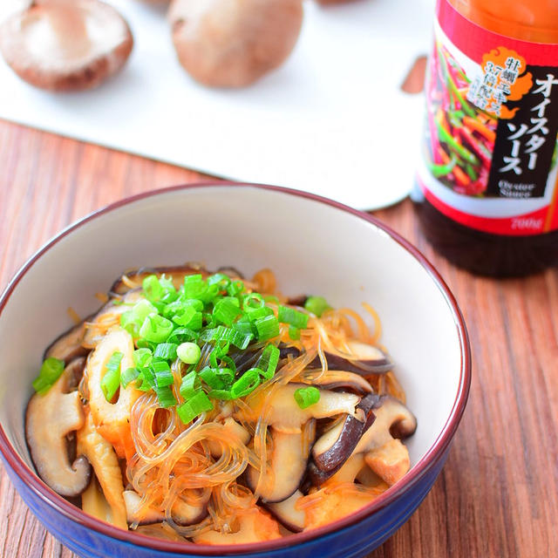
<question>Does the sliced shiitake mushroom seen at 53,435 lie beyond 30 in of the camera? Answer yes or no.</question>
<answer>No</answer>
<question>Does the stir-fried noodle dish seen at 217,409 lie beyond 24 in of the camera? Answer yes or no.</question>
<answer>No</answer>
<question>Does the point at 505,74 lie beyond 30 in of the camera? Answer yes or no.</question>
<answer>No</answer>
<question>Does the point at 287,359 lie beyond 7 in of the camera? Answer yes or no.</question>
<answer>Yes</answer>
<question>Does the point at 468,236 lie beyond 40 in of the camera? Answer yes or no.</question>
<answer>No</answer>
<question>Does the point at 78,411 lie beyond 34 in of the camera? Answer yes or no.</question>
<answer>No</answer>
